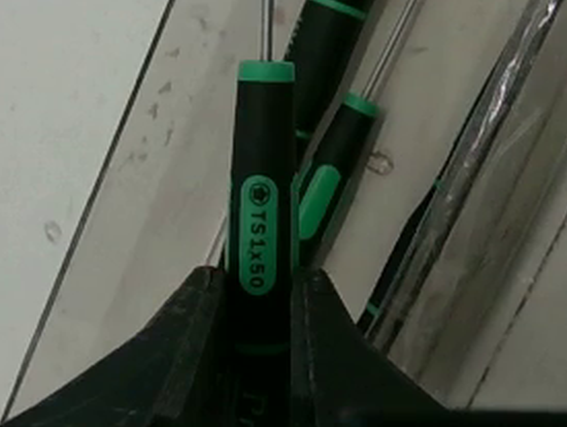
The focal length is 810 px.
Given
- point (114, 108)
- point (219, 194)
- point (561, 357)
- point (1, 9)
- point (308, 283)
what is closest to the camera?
point (308, 283)

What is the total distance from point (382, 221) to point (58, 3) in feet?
0.466

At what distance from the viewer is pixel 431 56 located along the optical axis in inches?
8.15

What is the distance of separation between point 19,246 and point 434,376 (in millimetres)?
154

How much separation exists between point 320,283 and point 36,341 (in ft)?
0.559

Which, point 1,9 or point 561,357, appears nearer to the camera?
point 561,357

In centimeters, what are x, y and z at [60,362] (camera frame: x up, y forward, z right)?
(-5.0, 27.1, -7.5)

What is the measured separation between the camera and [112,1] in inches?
10.39

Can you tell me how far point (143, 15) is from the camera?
0.844 feet

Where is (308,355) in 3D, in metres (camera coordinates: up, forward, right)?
(-0.018, 0.101, 0.003)

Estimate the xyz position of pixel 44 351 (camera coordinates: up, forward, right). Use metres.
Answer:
(-0.047, 0.275, -0.081)

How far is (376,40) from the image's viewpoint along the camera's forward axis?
0.706ft

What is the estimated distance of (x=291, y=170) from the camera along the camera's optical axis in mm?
134

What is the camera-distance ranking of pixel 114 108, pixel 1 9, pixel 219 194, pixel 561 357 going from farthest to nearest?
1. pixel 1 9
2. pixel 114 108
3. pixel 219 194
4. pixel 561 357

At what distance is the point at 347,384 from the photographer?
0.300 ft

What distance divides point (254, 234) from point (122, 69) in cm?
14.6

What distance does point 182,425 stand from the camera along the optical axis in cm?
8.7

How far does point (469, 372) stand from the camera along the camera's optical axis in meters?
0.202

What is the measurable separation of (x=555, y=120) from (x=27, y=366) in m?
0.192

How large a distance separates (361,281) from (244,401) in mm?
91

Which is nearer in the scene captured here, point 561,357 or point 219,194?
point 561,357

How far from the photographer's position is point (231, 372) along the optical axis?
5.18 inches

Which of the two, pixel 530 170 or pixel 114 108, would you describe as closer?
pixel 530 170
